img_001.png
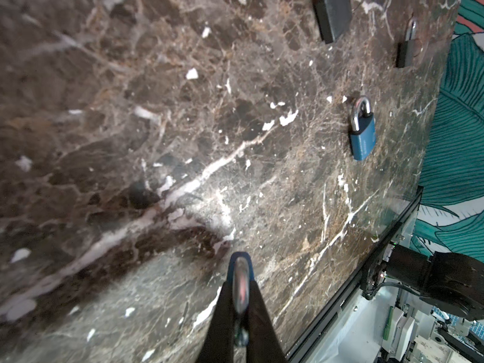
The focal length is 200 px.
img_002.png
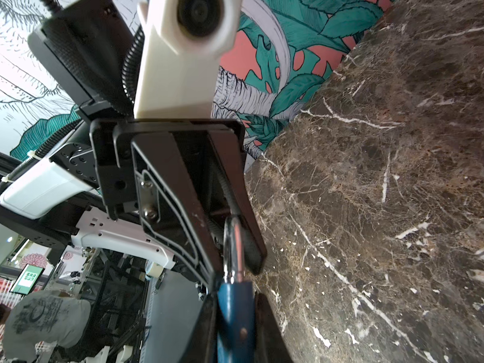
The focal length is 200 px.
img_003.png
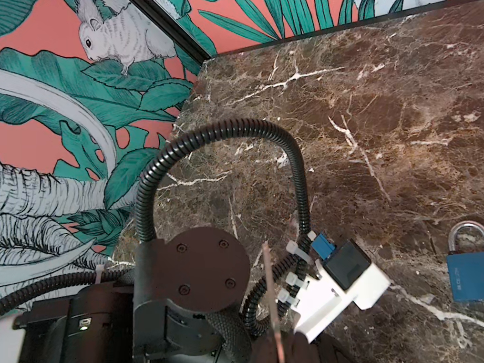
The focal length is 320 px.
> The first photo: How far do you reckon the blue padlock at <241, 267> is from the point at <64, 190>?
~7 cm
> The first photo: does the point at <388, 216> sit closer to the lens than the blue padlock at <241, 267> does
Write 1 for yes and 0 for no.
0
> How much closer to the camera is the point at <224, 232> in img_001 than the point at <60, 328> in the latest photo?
10 cm
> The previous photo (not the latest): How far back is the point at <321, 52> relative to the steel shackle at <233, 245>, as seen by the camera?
~51 cm
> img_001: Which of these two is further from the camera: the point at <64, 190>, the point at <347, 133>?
The point at <347, 133>
